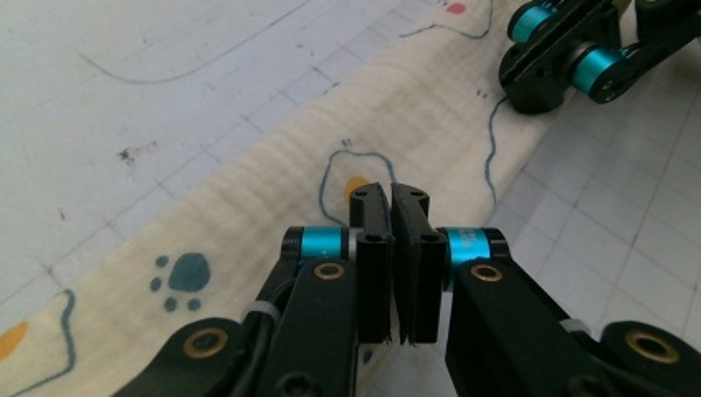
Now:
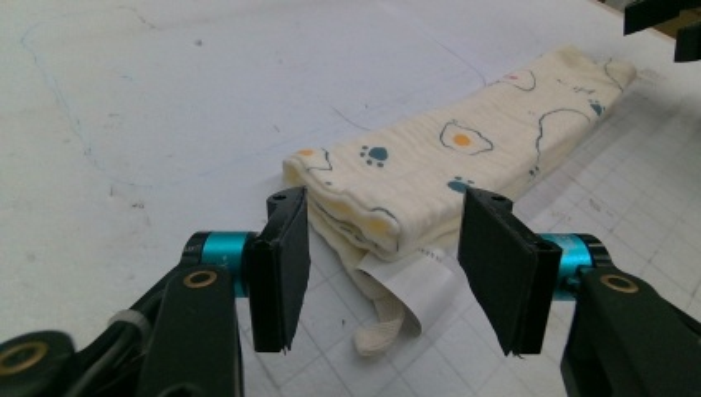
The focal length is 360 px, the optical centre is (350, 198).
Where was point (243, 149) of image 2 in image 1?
out of view
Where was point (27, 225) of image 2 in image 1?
out of view
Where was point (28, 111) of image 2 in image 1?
out of view
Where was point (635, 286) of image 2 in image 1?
on the gripper
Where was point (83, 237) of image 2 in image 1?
out of view
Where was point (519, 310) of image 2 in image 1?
on the gripper
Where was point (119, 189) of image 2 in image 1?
out of view
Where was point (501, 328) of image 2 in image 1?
on the gripper
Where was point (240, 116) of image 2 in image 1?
out of view
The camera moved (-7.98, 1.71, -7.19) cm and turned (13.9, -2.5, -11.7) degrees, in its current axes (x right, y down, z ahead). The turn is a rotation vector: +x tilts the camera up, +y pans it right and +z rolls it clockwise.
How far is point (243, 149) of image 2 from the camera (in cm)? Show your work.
In image 1: out of view, so can't triangulate
Depth ≈ 19.5 cm
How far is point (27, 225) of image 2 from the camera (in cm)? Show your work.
In image 1: out of view, so can't triangulate
Depth ≈ 14.6 cm
